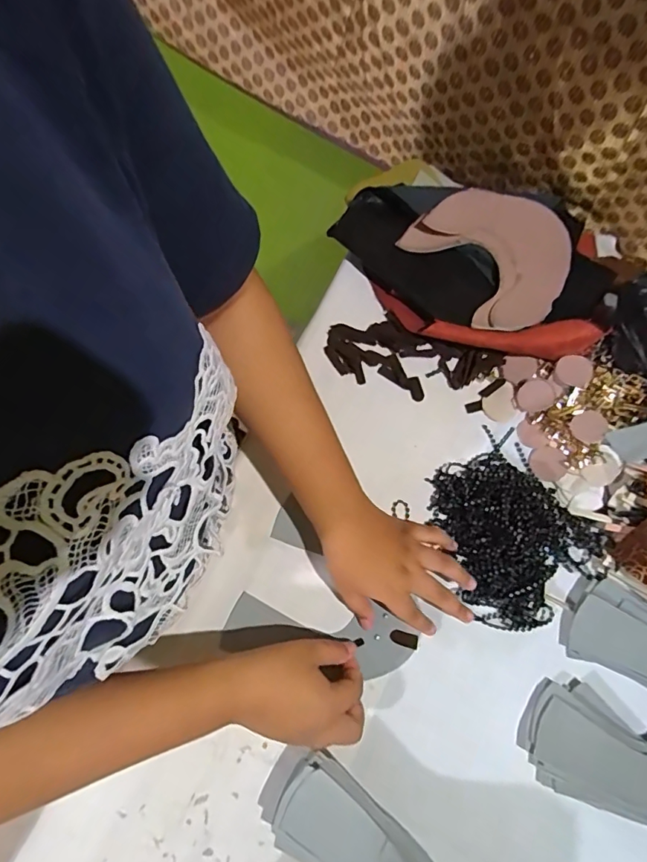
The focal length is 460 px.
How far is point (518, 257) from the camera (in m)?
0.484
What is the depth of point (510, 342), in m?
0.451
